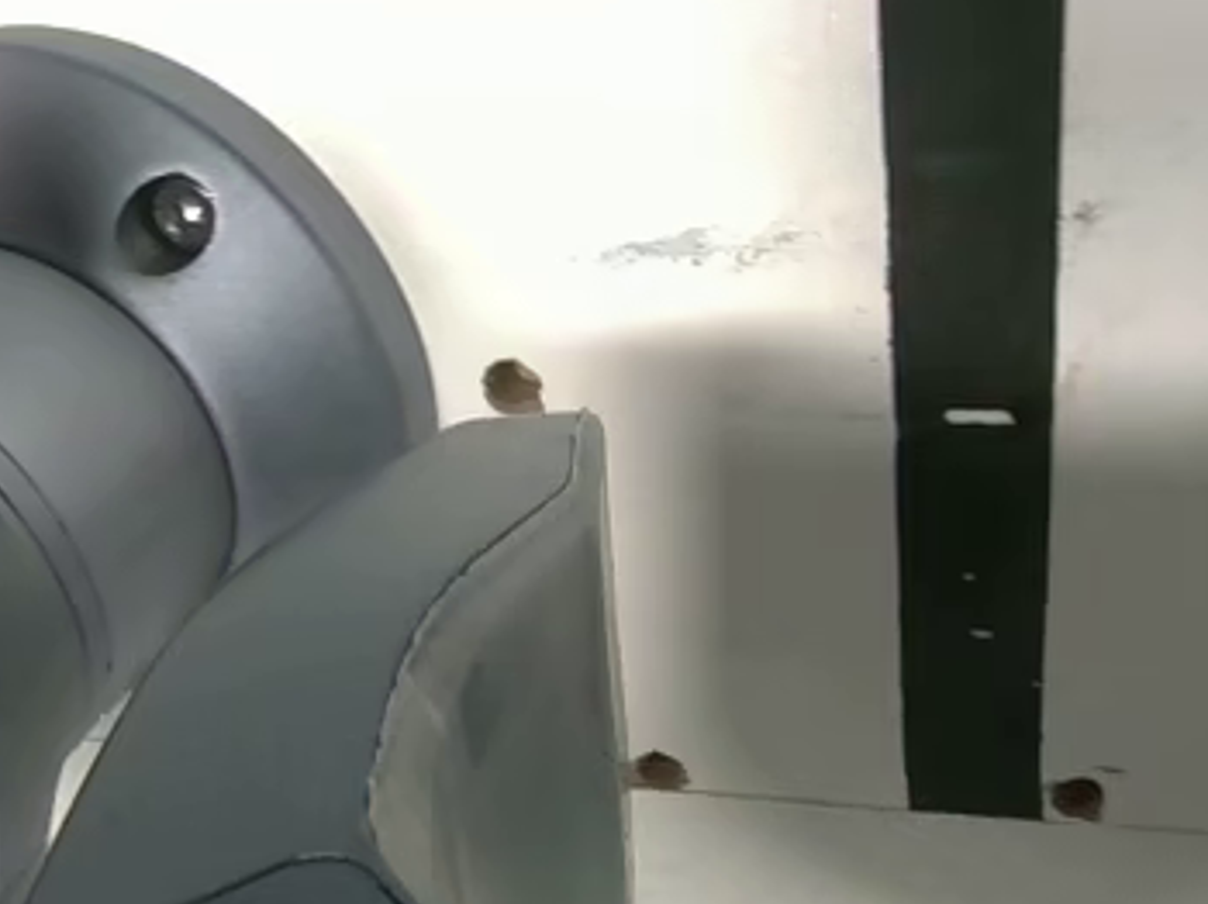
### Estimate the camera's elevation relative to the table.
It's 0.162 m up.

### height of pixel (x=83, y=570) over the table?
Its height is 0.055 m.

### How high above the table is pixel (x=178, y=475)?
Its height is 0.033 m.

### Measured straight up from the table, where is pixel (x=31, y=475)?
Its height is 0.053 m.

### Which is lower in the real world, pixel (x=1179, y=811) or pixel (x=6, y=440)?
Pixel (x=1179, y=811) is lower.

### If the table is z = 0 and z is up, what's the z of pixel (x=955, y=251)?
Its height is 0.000 m.

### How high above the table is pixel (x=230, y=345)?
It's 0.019 m up.

